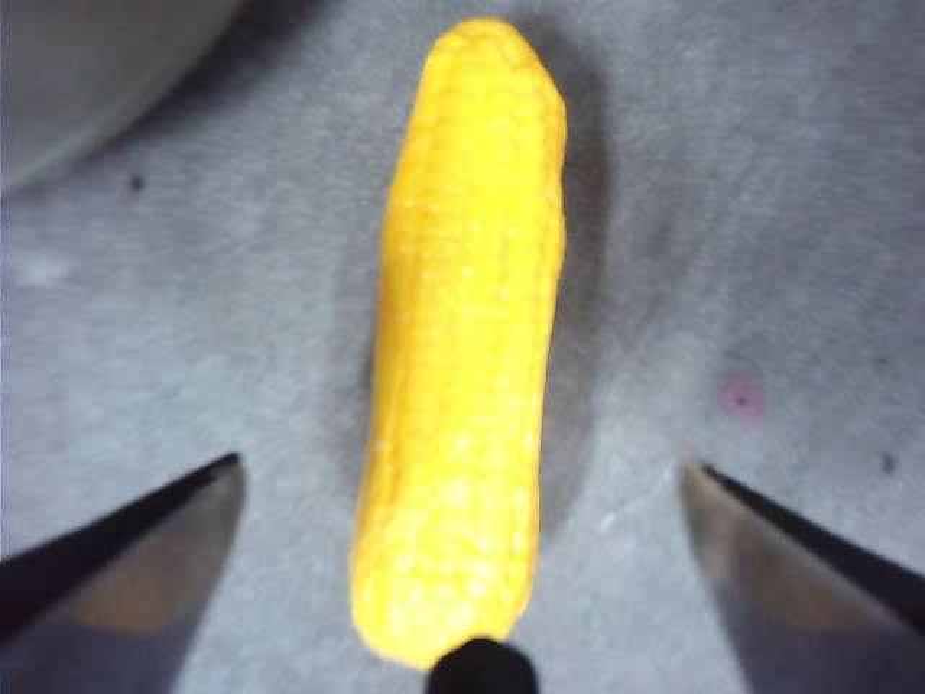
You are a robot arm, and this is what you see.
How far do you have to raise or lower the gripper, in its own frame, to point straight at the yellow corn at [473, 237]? 4.5 centimeters up
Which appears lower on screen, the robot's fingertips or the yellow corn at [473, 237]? The robot's fingertips
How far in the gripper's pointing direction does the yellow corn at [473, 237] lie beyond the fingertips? 1.6 centimeters
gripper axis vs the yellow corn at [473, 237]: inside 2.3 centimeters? No
